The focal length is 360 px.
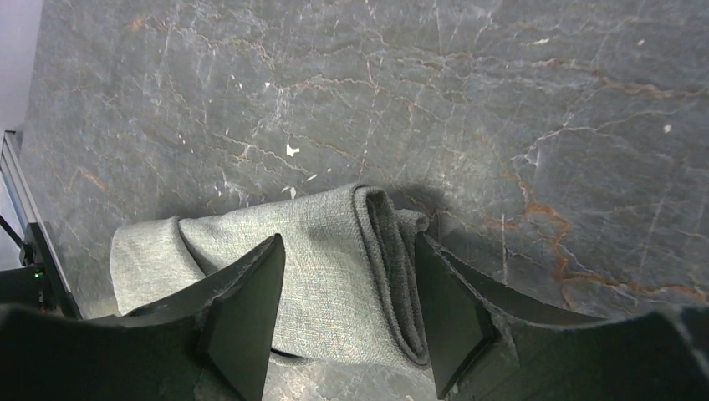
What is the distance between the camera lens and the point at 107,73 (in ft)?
1.178

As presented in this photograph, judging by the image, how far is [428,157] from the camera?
161 millimetres

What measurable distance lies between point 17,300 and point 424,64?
0.547 metres

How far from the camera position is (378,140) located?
176 millimetres

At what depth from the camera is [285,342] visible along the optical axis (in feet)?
0.615

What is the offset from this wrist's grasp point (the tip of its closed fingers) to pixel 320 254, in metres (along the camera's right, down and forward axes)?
(-0.013, 0.007, 0.014)

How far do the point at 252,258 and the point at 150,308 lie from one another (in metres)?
0.040

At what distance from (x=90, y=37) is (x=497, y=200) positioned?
17.60 inches

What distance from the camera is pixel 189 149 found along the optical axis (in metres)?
0.275

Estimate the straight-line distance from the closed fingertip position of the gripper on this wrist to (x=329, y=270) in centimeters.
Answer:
2.1

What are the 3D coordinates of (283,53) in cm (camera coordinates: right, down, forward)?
(-4.1, -8.8, 21.2)

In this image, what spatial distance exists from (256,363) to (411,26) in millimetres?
150

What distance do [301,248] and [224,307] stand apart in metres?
0.091

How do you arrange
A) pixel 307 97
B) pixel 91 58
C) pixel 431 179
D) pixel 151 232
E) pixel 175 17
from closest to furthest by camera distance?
pixel 431 179
pixel 307 97
pixel 151 232
pixel 175 17
pixel 91 58

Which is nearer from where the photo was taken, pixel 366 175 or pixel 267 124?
pixel 366 175

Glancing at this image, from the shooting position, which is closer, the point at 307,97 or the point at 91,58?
the point at 307,97

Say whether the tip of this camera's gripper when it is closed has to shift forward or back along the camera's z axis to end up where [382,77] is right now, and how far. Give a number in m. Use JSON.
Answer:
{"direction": "forward", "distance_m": 0.024}

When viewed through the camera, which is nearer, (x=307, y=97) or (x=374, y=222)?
(x=374, y=222)

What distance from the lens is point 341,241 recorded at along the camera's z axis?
0.153 metres

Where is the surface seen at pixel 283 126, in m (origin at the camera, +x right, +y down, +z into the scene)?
(-0.041, -0.044, 0.214)

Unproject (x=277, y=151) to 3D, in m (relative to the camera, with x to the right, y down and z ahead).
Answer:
(-0.046, -0.030, 0.218)

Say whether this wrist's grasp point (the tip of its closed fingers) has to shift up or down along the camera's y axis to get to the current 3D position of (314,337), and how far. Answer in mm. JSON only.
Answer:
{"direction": "down", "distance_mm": 49}

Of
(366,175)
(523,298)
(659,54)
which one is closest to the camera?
(523,298)

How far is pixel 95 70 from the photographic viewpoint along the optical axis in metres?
0.376

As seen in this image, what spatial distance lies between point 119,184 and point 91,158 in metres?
0.075

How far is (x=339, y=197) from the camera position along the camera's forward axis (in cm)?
15.0

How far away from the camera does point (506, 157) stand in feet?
0.465
